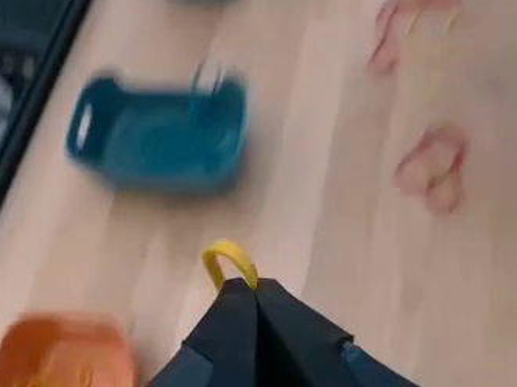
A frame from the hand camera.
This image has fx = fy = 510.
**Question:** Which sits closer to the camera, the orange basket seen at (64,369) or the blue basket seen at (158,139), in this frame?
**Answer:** orange basket

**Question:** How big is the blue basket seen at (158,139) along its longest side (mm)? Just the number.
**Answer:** 157

